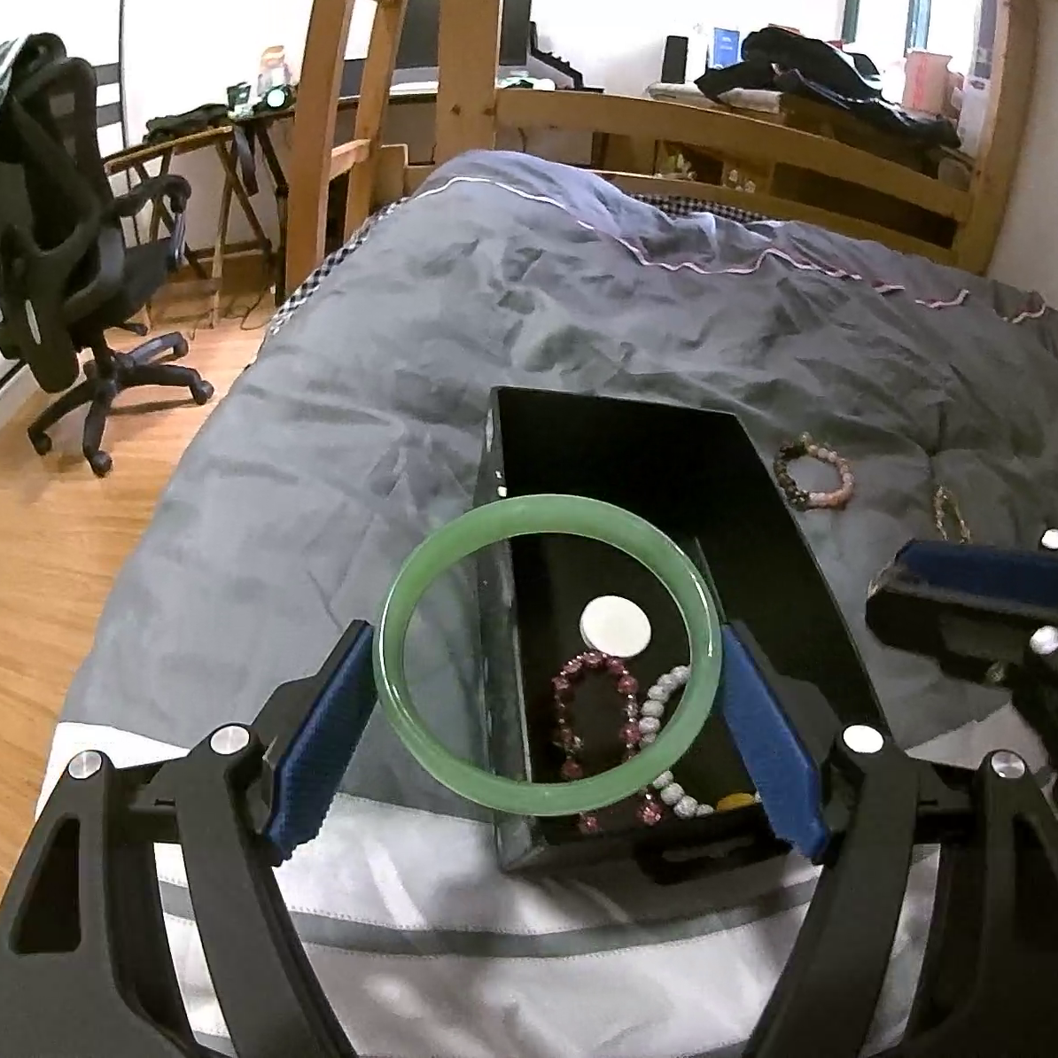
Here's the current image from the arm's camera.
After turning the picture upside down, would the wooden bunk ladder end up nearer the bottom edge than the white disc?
Yes

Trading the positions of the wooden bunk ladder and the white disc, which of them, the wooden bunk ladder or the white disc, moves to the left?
The white disc

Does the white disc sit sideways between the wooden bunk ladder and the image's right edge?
Yes

